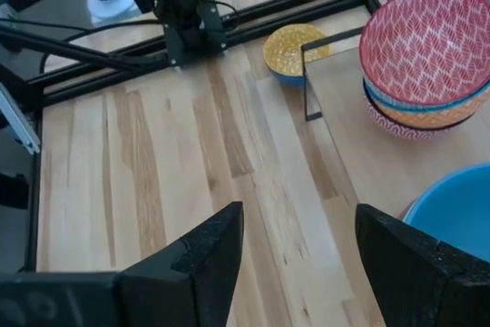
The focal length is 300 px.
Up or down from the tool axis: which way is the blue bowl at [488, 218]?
down

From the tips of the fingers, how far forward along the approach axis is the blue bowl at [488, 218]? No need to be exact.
around 121 mm

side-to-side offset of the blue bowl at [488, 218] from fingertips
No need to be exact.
right 174 mm

